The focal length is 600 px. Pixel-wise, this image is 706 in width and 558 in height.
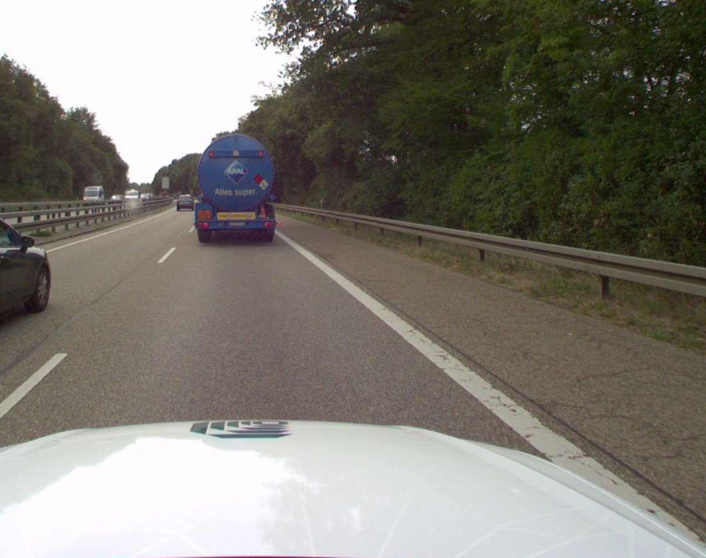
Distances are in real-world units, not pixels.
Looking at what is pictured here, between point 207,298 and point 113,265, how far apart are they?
4.81 meters

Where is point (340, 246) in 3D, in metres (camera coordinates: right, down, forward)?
(-0.47, -0.94, 17.65)

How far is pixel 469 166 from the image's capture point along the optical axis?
2058cm

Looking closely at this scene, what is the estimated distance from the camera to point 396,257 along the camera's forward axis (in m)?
14.9

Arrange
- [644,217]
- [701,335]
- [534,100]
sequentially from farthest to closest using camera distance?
[534,100], [644,217], [701,335]

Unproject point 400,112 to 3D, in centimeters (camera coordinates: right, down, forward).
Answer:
(168, -625, 2283)

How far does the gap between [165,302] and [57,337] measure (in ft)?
7.53

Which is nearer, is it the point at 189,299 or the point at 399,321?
the point at 399,321

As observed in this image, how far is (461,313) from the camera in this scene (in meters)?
8.13

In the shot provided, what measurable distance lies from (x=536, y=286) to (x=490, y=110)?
12.7 metres

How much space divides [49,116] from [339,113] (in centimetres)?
4686

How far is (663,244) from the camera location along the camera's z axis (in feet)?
38.1

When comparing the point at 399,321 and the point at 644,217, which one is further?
the point at 644,217

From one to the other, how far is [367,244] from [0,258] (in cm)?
1298

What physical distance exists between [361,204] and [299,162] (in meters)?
22.3

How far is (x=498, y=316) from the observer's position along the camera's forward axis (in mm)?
7950

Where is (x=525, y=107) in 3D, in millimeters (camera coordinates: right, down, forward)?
(4523, -4645, 17032)

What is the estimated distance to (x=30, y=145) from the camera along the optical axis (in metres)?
64.6

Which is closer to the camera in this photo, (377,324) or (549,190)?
(377,324)

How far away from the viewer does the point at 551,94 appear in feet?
53.7

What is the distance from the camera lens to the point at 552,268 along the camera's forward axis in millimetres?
11361

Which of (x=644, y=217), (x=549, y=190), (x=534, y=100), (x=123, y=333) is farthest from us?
(x=534, y=100)

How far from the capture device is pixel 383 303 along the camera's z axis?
8.66 metres
